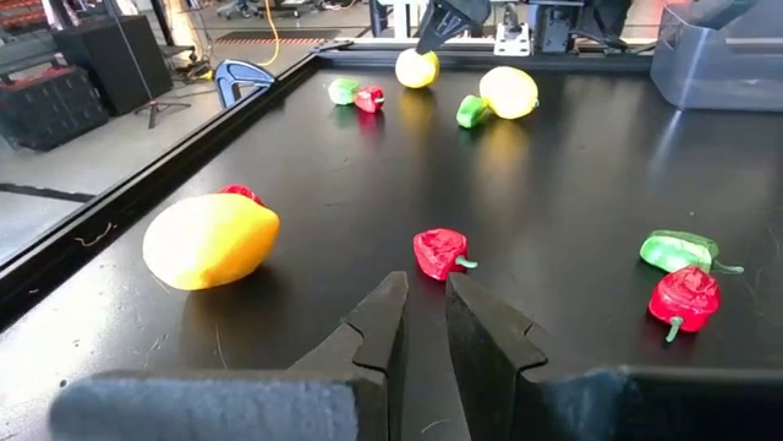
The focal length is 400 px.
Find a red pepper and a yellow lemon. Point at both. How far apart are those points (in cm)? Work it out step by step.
Red pepper: pixel (438, 244), depth ≈ 24.8 cm
Yellow lemon: pixel (211, 237), depth ≈ 23.2 cm
Gap in the image plane ≈ 13.5 cm
Depth gap = 24.8 - 23.2 = 1.6 cm
Straight-line distance = √(gap in the image plane² + depth gap²) = √(13.5² + 1.6²) = 13.6 cm
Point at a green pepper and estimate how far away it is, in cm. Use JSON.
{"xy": [673, 250], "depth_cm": 23.6}
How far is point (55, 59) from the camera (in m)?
2.674
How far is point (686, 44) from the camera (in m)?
0.403
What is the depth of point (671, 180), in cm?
32.2
